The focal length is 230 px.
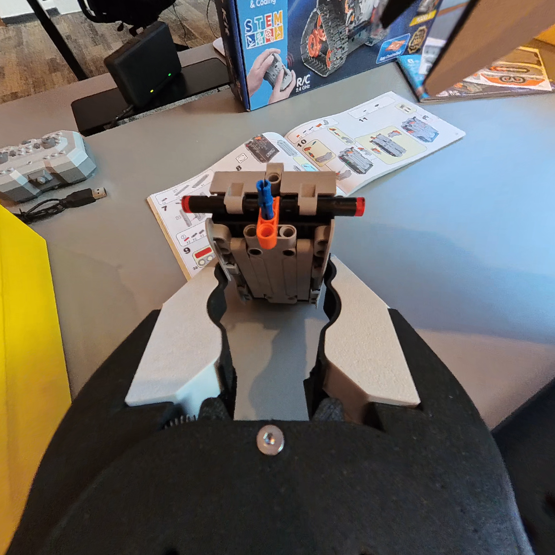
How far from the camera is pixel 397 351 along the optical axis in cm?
7.4

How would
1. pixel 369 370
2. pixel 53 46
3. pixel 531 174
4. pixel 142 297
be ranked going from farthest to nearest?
pixel 53 46 → pixel 531 174 → pixel 142 297 → pixel 369 370

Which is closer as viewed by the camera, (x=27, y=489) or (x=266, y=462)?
(x=266, y=462)

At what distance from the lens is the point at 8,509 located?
4.02 inches

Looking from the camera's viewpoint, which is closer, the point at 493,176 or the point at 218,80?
the point at 493,176

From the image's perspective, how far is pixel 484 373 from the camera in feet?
0.544

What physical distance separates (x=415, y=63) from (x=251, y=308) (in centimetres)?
45.7

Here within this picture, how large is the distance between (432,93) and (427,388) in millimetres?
88

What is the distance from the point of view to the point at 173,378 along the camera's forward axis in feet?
0.219

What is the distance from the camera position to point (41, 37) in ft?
7.927

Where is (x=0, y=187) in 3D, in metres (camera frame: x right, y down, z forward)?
(-0.288, -0.094, 0.243)

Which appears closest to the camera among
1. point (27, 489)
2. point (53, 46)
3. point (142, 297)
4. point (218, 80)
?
point (27, 489)

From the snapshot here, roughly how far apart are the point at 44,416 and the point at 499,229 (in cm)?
38.3

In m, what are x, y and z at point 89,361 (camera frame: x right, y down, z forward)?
(-0.148, 0.066, 0.183)

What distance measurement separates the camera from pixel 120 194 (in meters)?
0.269

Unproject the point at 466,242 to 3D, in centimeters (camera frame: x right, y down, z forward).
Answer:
(17.5, -3.2, 21.6)

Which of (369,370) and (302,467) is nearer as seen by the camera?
(302,467)

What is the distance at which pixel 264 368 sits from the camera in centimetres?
17.5

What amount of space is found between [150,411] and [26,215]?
1.031 feet

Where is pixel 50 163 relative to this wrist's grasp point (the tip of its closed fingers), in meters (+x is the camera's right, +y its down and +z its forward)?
(-0.244, -0.108, 0.098)

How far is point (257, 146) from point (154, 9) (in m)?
2.121

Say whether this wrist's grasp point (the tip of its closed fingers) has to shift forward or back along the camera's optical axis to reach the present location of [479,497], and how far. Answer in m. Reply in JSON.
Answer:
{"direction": "back", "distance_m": 0.108}

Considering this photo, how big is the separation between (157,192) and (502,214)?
0.360 metres

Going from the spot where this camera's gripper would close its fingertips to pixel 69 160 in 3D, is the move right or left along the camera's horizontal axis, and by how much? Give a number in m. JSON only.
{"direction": "left", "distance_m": 0.226}

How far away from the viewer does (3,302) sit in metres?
0.153

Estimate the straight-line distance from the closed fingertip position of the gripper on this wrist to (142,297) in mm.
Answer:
135

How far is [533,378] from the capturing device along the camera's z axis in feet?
0.533
